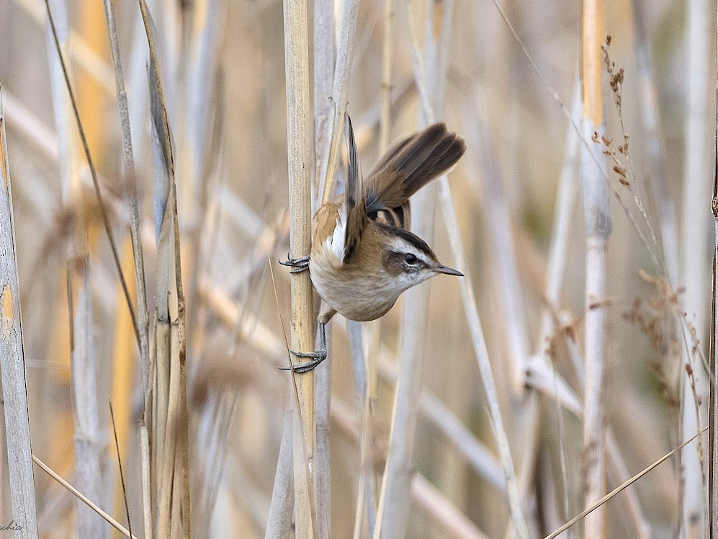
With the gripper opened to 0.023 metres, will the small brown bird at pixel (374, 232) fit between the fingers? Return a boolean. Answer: False
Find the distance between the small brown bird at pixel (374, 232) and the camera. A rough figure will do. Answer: 40 centimetres.
